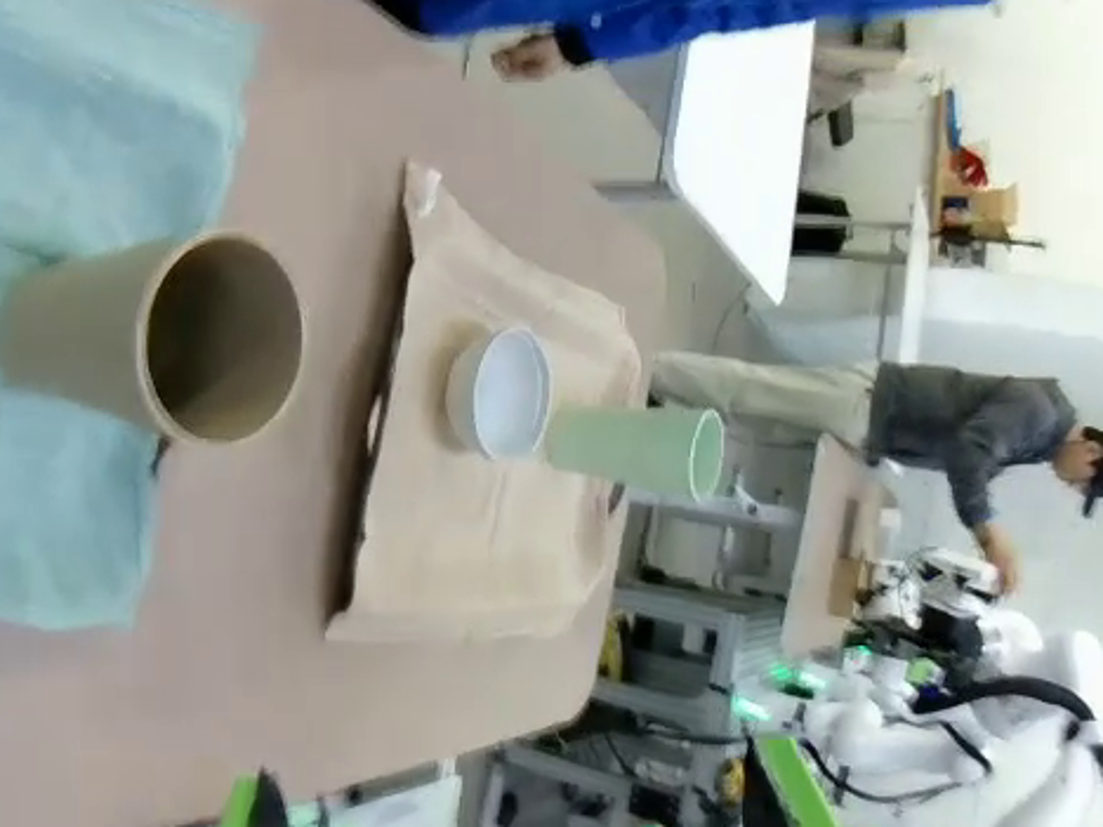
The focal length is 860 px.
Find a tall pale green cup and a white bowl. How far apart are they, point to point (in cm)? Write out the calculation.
Tall pale green cup: pixel (658, 451), depth ≈ 76.5 cm
White bowl: pixel (500, 375), depth ≈ 70.2 cm
Offset across the image ≈ 14.8 cm
Depth offset = 76.5 - 70.2 = 6.3 cm
Distance = √(offset across the image² + depth offset²) = √(14.8² + 6.3²) = 16.1 cm
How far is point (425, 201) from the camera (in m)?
0.620
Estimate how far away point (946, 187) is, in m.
3.693
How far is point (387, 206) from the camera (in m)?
0.608
